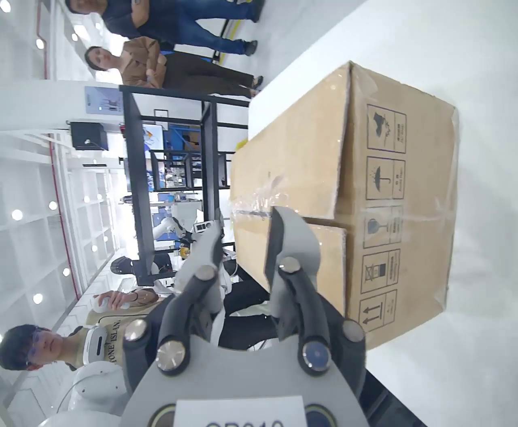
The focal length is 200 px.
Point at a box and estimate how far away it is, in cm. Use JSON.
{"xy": [388, 195], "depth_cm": 16.6}
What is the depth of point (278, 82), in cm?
53.6
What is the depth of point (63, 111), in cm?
301.5
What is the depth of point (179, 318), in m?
0.067
